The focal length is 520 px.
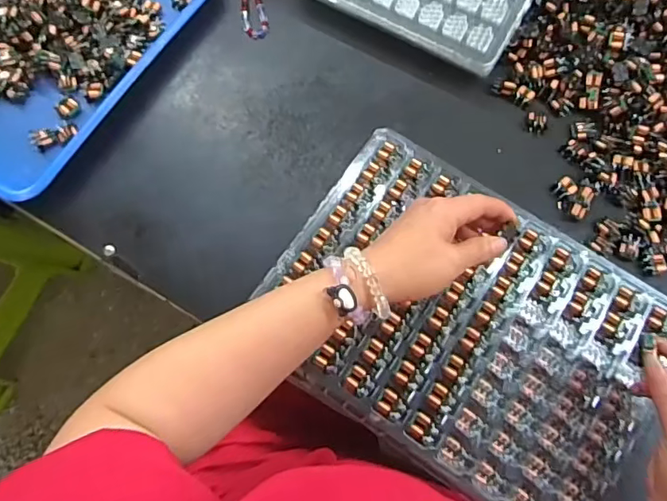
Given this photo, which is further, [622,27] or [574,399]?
[622,27]

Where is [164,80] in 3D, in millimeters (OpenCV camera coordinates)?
(-185, -188, 561)

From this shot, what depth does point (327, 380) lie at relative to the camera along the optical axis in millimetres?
457

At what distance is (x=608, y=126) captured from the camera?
1.744 ft

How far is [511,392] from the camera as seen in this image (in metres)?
0.459

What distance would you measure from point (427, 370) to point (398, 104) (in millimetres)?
276

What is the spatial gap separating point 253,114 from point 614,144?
38.1 centimetres

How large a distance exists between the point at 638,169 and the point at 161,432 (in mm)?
492

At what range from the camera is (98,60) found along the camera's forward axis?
0.538 metres

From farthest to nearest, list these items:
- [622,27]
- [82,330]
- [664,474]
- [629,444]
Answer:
[82,330] → [622,27] → [629,444] → [664,474]

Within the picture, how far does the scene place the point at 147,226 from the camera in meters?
0.526

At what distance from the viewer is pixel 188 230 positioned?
52.0 centimetres

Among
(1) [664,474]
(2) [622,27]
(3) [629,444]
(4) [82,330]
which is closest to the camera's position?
(1) [664,474]

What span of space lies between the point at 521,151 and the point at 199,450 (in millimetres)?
413

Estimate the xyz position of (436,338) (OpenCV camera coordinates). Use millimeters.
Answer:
(91, 74, 462)

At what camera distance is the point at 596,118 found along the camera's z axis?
53.6 centimetres

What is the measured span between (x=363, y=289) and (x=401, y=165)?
0.652ft

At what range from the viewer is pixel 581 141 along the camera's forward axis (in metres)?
0.532

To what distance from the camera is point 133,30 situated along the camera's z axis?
0.565 meters

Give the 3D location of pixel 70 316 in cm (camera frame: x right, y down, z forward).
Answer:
(-58.0, 14.0, 119.3)

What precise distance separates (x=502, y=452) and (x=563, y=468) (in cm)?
5.1

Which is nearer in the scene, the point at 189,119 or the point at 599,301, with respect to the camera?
the point at 599,301

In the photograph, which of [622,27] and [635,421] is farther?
[622,27]
